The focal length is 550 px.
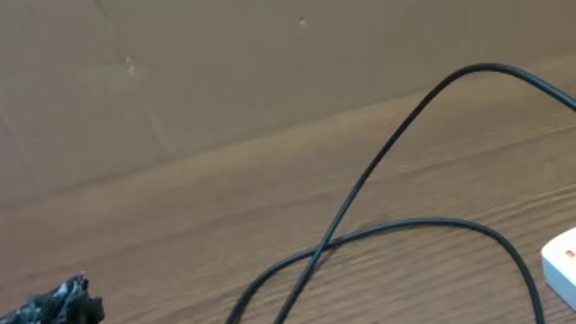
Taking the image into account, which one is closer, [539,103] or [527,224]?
[527,224]

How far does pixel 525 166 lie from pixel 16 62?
1.729 ft

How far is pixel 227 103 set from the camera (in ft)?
2.102

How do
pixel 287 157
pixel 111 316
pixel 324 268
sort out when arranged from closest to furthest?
pixel 324 268 → pixel 111 316 → pixel 287 157

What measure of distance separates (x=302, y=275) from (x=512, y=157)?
207mm

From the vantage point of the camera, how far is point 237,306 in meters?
0.406

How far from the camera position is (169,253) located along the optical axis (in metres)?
0.503

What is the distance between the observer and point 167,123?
65.4 centimetres

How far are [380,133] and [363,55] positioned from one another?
0.100 metres

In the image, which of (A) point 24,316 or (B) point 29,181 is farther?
(B) point 29,181

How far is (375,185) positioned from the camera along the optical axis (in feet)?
1.610

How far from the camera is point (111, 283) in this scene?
19.27 inches

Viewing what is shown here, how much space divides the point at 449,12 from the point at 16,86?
18.70 inches

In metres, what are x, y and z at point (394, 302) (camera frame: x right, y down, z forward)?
(0.071, 0.091, 0.363)

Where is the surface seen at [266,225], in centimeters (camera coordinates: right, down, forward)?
(-1.6, 5.4, 49.1)

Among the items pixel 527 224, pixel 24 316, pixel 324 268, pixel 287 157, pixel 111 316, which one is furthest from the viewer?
pixel 287 157

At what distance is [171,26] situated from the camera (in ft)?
1.985

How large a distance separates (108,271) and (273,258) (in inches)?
6.02

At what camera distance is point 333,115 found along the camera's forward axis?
644 millimetres

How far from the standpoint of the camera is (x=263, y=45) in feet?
2.004

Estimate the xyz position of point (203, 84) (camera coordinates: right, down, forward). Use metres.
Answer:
(-0.090, -0.087, 0.632)

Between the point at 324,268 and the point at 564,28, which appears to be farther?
the point at 564,28

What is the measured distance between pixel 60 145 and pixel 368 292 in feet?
1.423
